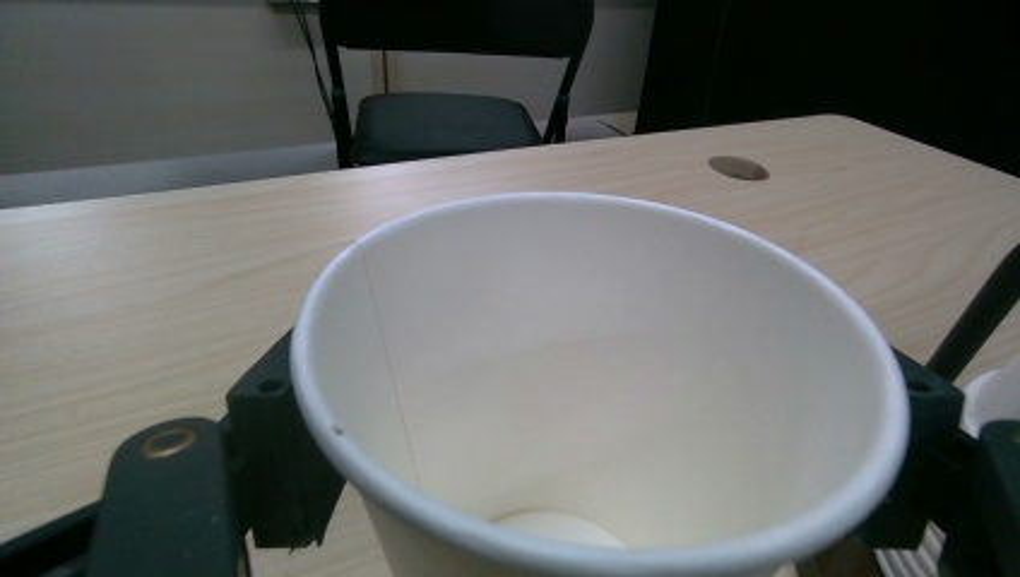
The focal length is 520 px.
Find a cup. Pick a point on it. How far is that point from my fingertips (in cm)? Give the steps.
Where the fingertips would meet: at (555, 323), depth: about 11.4 cm
Cup: at (602, 385), depth: about 10.4 cm
Ahead = object depth - fingertip depth = 10.4 - 11.4 = -1.0 cm
Right of the fingertips: about 0.9 cm
Down from the fingertips: about 1.2 cm
Straight-line distance = sqrt(ahead^2 + right^2 + down^2) = sqrt((-1.0)^2 + 0.9^2 + 1.2^2) = 1.8 cm
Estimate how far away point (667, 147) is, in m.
0.454
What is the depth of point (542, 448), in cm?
11.5
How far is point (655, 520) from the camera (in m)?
0.105
